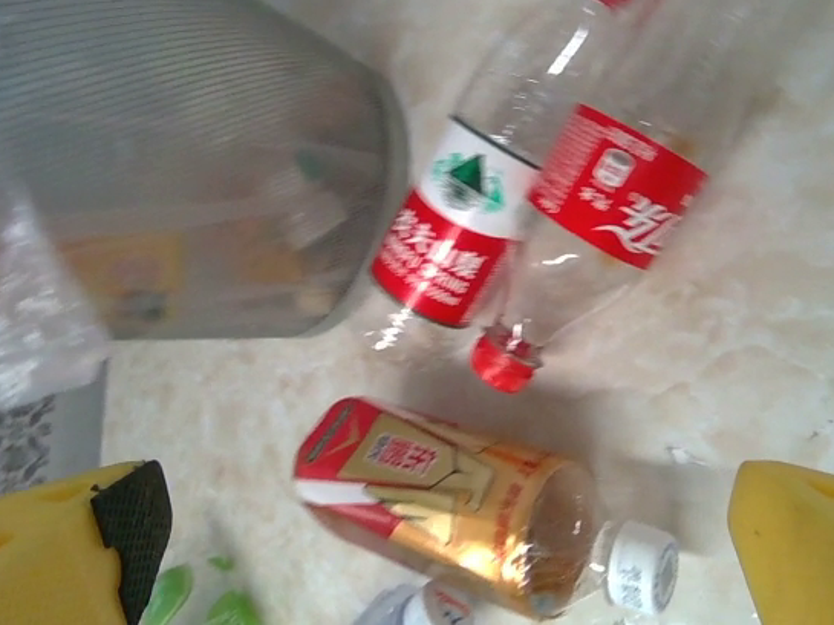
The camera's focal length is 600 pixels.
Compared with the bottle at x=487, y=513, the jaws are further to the left in the image.
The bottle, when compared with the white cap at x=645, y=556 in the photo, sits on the left.
